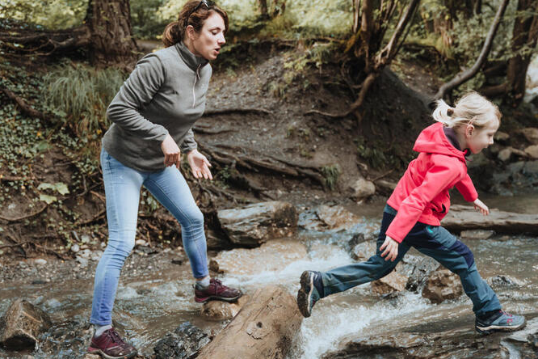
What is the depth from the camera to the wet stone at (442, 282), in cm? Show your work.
Edges: (421, 291), (463, 291)
True size across the line of sight ≈ 31.3 cm
Apparent size = 463 - 421 = 42 px
Focal length ≈ 520 px
Depth = focal length · true size / apparent size = 520 · 31.3 / 42 = 387.5 cm
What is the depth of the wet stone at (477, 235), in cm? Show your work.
Edges: (460, 234), (494, 234)
True size across the line of sight ≈ 36.8 cm
Apparent size = 494 - 460 = 34 px
Depth = focal length · true size / apparent size = 520 · 36.8 / 34 = 562.8 cm
